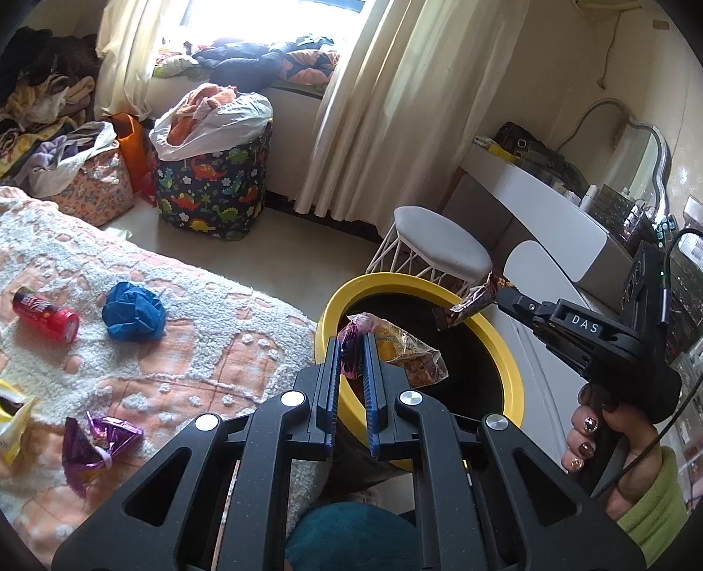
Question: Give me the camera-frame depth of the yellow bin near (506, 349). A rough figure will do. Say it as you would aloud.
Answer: thirty-three centimetres

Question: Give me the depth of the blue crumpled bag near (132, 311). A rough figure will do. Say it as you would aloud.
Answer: eighteen centimetres

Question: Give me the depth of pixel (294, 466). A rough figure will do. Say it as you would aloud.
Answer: nineteen centimetres

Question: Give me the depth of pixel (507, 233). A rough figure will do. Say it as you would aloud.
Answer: one hundred twenty-seven centimetres

